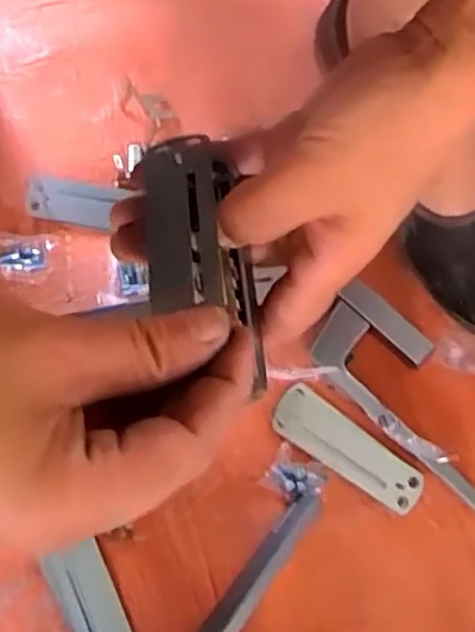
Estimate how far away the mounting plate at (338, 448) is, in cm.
41.9
